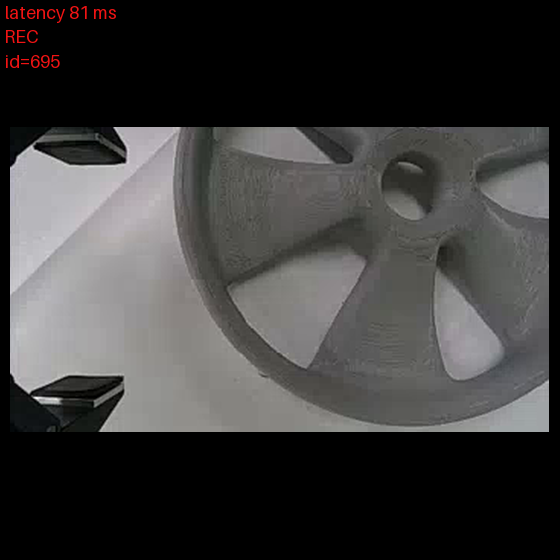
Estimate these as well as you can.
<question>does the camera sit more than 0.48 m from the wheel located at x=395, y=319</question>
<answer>no</answer>
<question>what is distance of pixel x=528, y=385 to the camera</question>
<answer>roughly 0.206 m</answer>
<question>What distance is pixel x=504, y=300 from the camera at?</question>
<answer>roughly 0.236 m</answer>
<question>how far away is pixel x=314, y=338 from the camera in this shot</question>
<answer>roughly 0.239 m</answer>
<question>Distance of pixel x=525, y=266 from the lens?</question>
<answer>roughly 0.231 m</answer>
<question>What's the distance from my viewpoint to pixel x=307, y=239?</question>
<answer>roughly 0.218 m</answer>
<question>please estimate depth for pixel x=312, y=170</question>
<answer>roughly 0.209 m</answer>
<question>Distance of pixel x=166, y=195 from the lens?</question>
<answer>roughly 0.239 m</answer>
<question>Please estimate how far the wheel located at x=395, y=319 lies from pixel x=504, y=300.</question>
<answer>roughly 0.087 m</answer>
